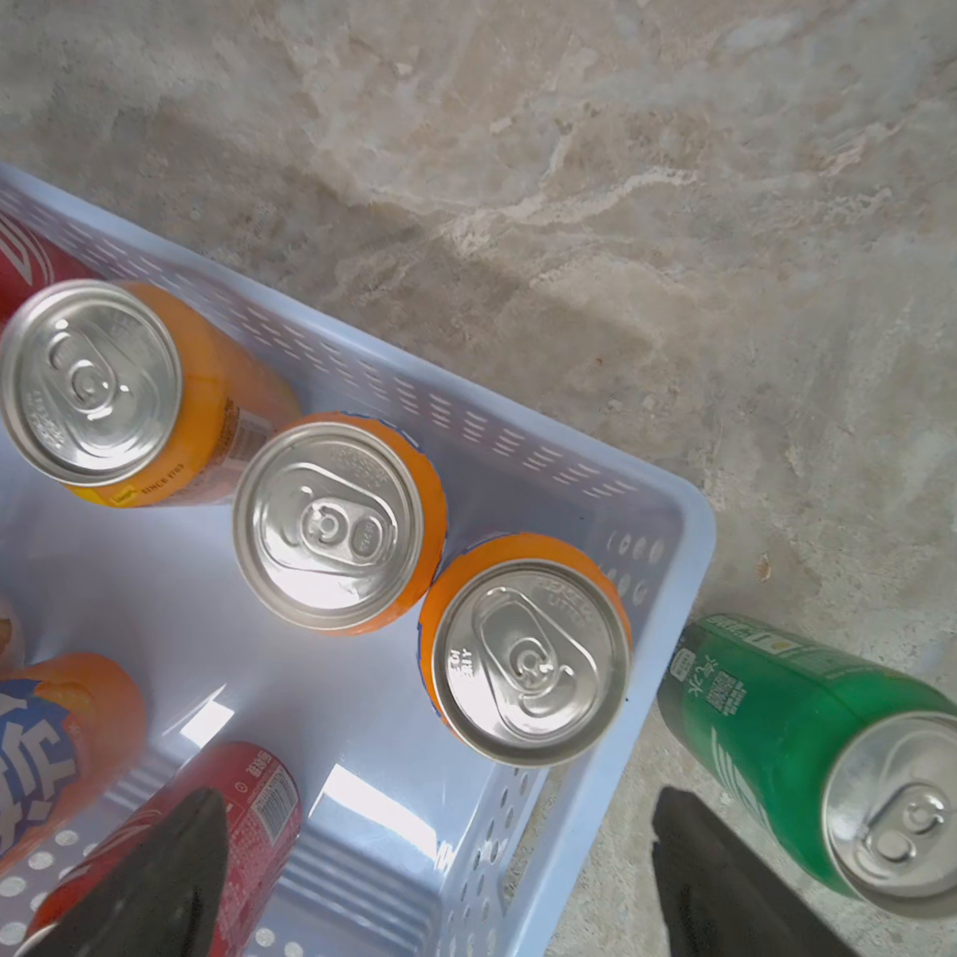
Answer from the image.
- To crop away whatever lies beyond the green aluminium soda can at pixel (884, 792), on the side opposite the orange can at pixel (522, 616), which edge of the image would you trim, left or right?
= right
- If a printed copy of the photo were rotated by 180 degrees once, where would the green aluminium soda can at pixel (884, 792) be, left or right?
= left
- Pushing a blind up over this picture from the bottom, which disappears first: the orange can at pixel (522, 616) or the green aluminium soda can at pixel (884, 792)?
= the green aluminium soda can
